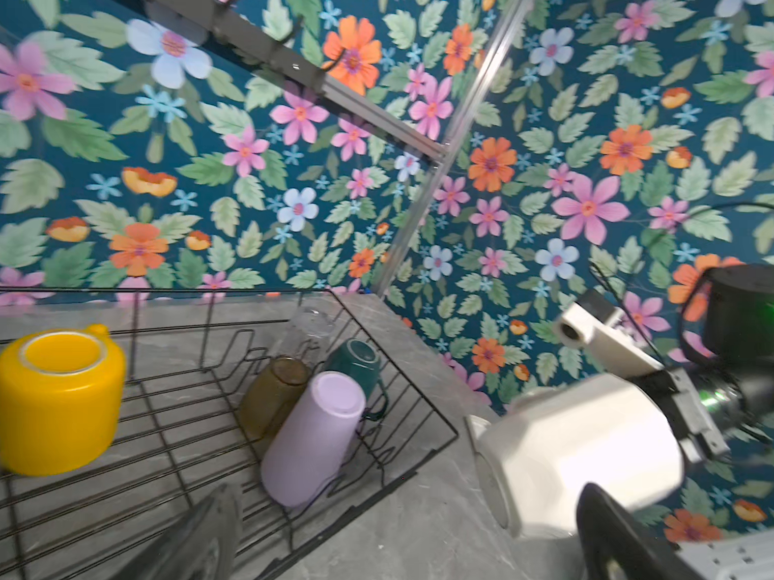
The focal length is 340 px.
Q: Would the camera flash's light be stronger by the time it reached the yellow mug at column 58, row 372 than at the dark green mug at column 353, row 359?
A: Yes.
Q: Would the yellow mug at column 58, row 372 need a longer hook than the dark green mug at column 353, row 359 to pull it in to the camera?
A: No.
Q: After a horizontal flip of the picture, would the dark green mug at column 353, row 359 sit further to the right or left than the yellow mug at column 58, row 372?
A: Left.
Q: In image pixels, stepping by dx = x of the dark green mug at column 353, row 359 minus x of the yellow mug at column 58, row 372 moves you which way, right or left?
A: Right.
